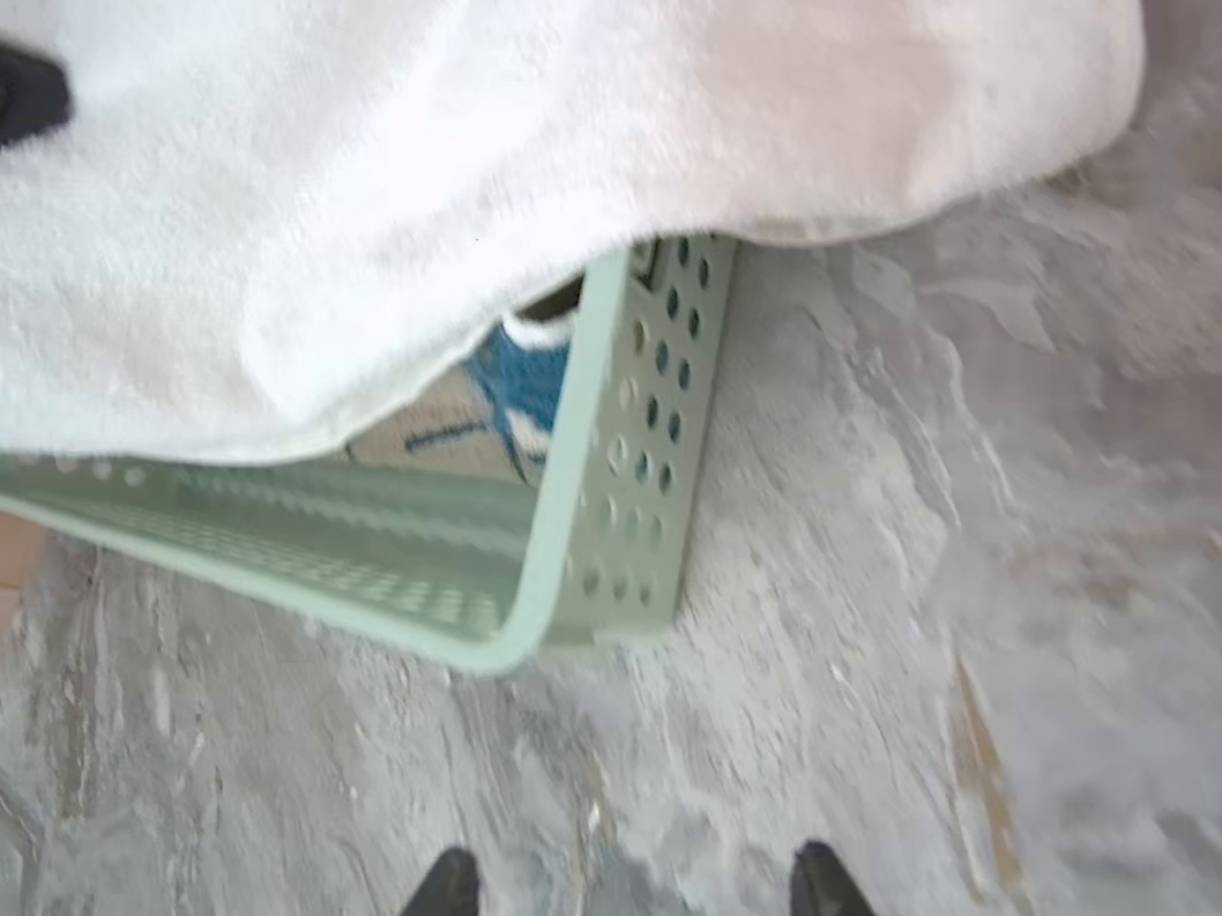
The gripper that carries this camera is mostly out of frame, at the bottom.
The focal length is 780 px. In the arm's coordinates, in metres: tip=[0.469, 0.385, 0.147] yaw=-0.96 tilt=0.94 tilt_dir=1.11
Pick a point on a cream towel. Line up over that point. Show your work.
Cream towel: pixel (439, 429)
Where the gripper would land: (625, 889)
Gap right in the picture ≈ -0.142 m
Gap up in the picture ≈ 0.111 m
Picture right, in the arm's axes = (cos(yaw), sin(yaw)) = (cos(-0.96), sin(-0.96)) = (0.574, -0.819)
Picture up, in the arm's axes = (-sin(yaw), cos(yaw)) = (0.819, 0.574)
Move = gap right * picture right + gap up * picture up = -0.142 * (0.574, -0.819) + 0.111 * (0.819, 0.574) = (0.009, 0.180) m
Goal = tip + move = (0.469, 0.385) + (0.009, 0.180) = (0.478, 0.565) m
Distance to move = sqrt(0.009^2 + 0.180^2) = 0.180 m
Lined up to begin with (within 0.02 m)? 0.180 >= 0.02, so no
